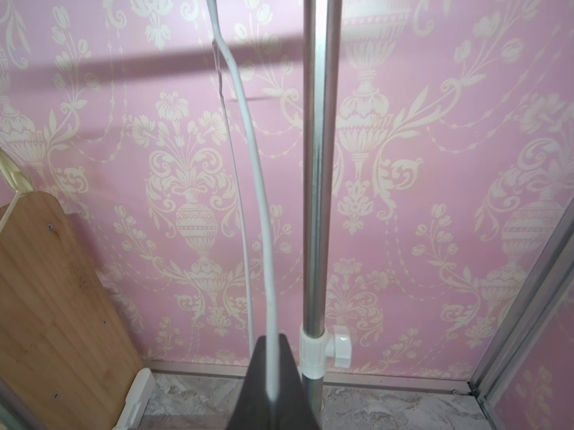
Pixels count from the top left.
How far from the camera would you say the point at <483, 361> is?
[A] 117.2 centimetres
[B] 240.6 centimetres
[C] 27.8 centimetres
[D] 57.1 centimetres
[D] 57.1 centimetres
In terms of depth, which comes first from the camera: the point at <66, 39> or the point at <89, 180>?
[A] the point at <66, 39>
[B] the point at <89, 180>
[A] the point at <66, 39>
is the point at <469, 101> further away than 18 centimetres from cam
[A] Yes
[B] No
[A] Yes
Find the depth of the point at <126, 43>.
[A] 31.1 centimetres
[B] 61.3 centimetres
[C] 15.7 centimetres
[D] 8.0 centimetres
[A] 31.1 centimetres
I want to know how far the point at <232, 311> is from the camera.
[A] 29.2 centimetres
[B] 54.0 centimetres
[B] 54.0 centimetres
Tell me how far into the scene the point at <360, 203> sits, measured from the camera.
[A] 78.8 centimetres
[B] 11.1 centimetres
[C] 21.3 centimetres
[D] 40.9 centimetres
[D] 40.9 centimetres
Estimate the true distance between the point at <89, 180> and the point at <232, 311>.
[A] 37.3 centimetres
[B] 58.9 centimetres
[A] 37.3 centimetres
